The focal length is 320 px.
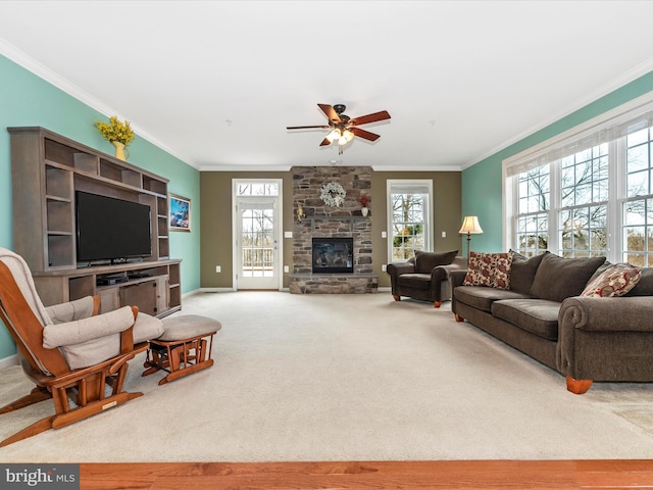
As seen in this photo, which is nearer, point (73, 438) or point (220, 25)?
point (73, 438)

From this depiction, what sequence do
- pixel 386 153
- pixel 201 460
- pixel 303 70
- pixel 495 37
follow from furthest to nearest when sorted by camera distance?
1. pixel 386 153
2. pixel 303 70
3. pixel 495 37
4. pixel 201 460

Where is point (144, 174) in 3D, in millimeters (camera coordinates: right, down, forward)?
(-2306, -898, 4098)

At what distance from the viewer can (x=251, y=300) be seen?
18.5ft

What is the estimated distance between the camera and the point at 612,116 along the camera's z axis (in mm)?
3281

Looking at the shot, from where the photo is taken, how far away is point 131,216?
3828mm

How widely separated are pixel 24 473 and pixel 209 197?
5.77 metres

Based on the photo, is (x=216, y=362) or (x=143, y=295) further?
(x=143, y=295)

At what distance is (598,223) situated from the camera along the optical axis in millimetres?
3646

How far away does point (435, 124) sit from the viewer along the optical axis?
172 inches

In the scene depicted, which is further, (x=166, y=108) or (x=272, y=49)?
(x=166, y=108)

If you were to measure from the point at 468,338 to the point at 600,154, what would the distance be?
2539 mm

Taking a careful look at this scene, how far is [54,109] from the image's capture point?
3078 mm

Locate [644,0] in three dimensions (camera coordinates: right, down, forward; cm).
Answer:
(211, -162, 214)

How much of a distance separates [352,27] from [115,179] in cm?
329

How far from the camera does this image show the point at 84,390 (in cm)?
184

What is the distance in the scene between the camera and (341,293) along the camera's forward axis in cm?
632

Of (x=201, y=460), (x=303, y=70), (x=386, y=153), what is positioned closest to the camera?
(x=201, y=460)

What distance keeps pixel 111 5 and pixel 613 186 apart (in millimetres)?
4703

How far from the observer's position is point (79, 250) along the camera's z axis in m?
3.04

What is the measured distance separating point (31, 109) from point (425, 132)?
446cm

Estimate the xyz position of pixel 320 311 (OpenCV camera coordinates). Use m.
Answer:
(-0.08, 0.97, 4.68)

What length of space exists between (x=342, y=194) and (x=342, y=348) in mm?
4189
